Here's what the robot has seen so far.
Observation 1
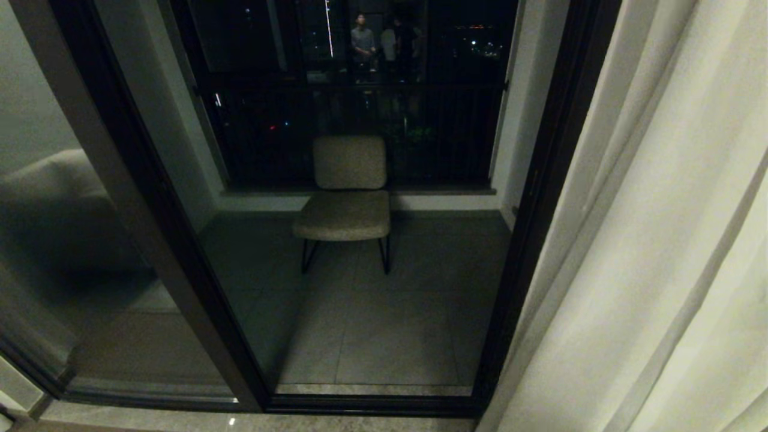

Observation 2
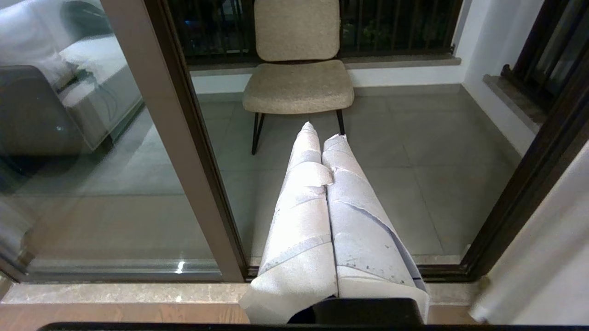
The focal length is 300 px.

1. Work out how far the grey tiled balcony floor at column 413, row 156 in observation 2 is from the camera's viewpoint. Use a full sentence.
Relative to the camera, the grey tiled balcony floor at column 413, row 156 in observation 2 sits at a depth of 1.65 m.
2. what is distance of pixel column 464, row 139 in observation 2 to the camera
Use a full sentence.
Looking through the camera, pixel column 464, row 139 in observation 2 is about 1.73 m away.
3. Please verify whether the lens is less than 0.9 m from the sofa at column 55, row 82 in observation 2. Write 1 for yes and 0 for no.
1
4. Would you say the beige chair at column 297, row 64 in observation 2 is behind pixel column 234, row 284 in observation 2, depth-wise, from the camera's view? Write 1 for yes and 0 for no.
1
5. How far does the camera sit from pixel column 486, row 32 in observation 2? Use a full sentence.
The distance between the camera and pixel column 486, row 32 in observation 2 comes out to 1.78 m.
